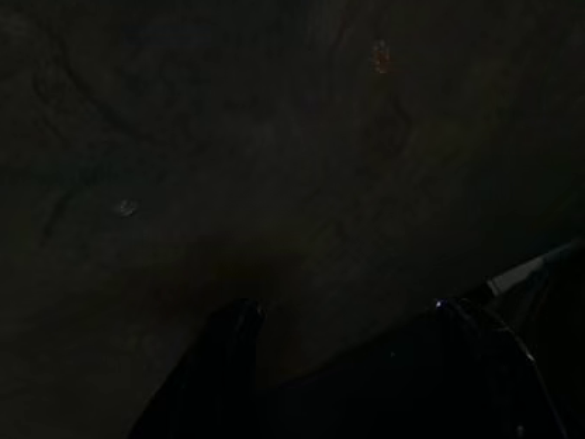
depth to the point at (x=85, y=280): 22.3 centimetres.
relative depth the point at (x=311, y=94) wrt the point at (x=124, y=125): 3.1 centimetres.
the point at (x=229, y=31) camera distance: 15.0 centimetres.
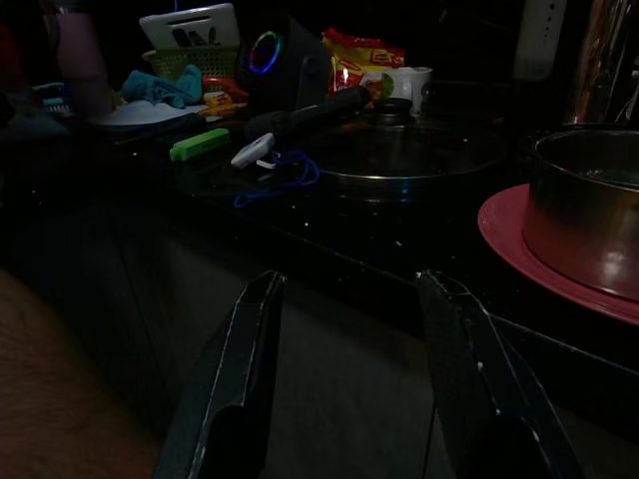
depth to the point at (x=383, y=352): 33.9 centimetres.
relative depth the point at (x=350, y=58) wrt the point at (x=369, y=403): 31.7 centimetres.
the point at (x=27, y=419) camera distance: 16.3 centimetres.
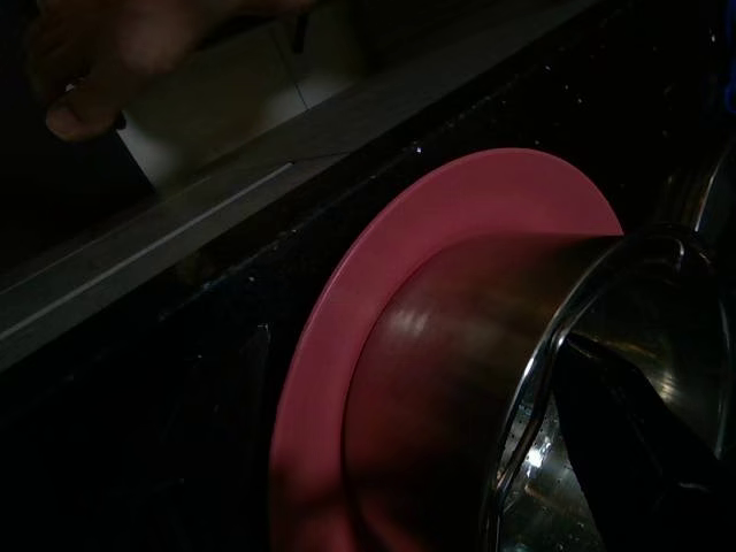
depth to the point at (x=579, y=267): 10.8 centimetres.
the point at (x=455, y=414) camera distance: 11.6 centimetres.
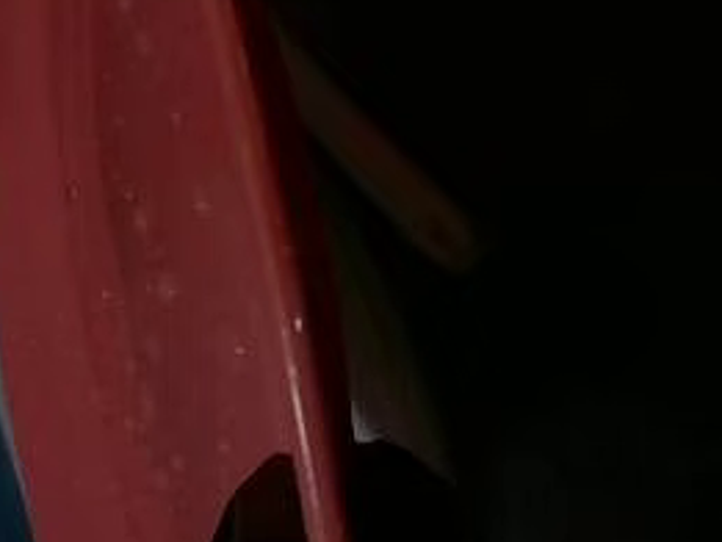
depth to the point at (x=352, y=106): 30.8 centimetres.
the point at (x=26, y=443) camera distance: 23.9 centimetres.
